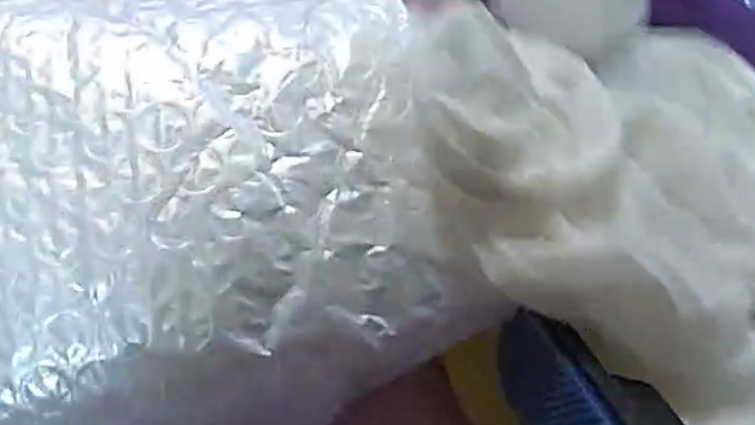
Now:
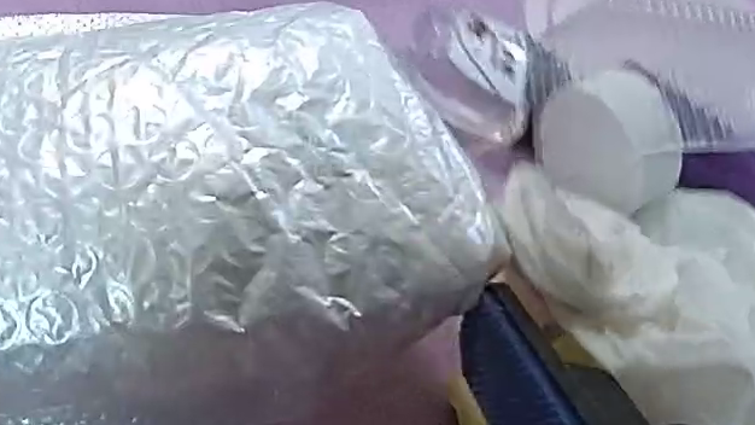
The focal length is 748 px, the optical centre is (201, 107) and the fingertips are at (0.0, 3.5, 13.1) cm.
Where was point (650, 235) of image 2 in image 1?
[614, 82]
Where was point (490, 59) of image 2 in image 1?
out of view
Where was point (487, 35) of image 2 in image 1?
out of view
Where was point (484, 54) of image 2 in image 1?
out of view
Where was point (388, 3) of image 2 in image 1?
out of view
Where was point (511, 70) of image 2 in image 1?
out of view
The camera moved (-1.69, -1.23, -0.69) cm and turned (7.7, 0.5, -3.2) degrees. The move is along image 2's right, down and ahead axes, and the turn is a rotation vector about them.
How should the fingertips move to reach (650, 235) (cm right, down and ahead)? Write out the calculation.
Same point in image 1: (614, 82)
Lens distortion: too large to triangulate
Depth by eye ≈ 13.2 cm
Right of the camera ≈ 9.2 cm
Down from the camera ≈ 2.6 cm
Offset = (right, down, depth) - fingertips = (9.2, 2.6, 13.2) - (0.0, 3.5, 13.1) = (9.2, -0.9, 0.1) cm
Between the fingers? no
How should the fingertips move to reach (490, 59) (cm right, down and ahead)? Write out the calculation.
Same point in image 1: out of view, so can't triangulate
Depth by eye ≈ 17.1 cm
Right of the camera ≈ 7.0 cm
Down from the camera ≈ -1.1 cm
Offset = (right, down, depth) - fingertips = (7.0, -1.1, 17.1) - (0.0, 3.5, 13.1) = (7.0, -4.6, 4.0) cm
Between the fingers? no
